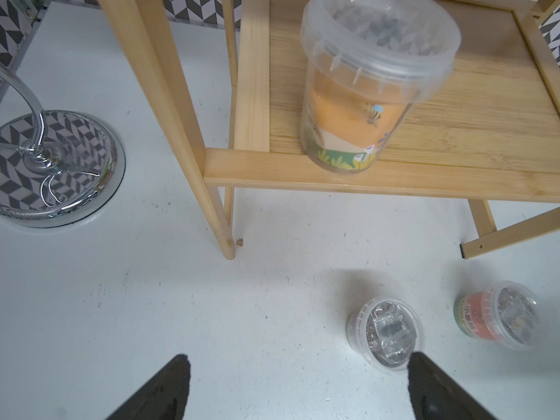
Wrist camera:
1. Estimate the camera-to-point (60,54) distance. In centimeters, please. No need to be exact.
39 cm
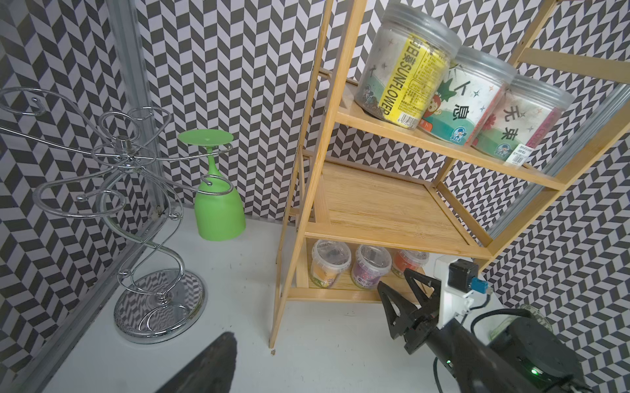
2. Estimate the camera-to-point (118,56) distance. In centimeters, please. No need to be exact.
44 cm
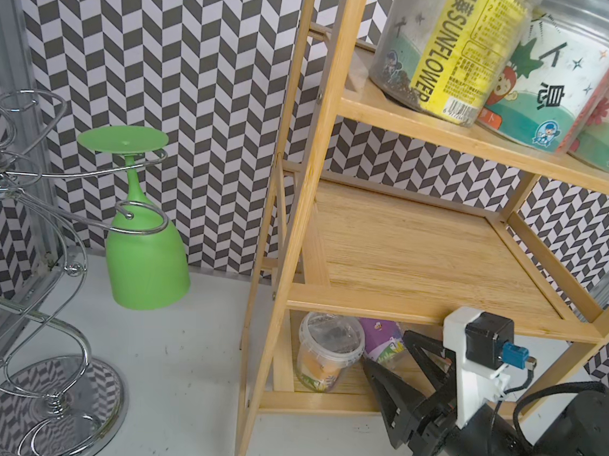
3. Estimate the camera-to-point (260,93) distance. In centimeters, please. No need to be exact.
59 cm
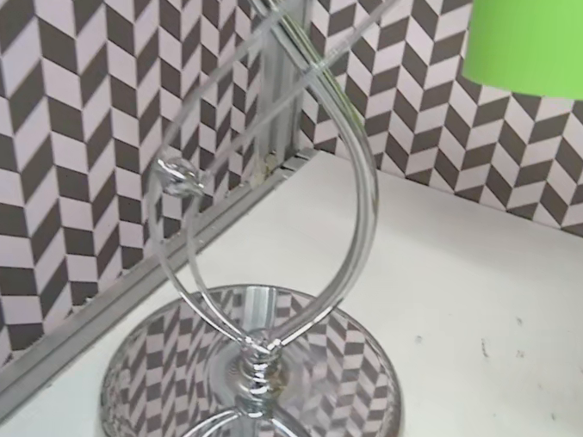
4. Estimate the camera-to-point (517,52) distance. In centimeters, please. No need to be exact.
20 cm
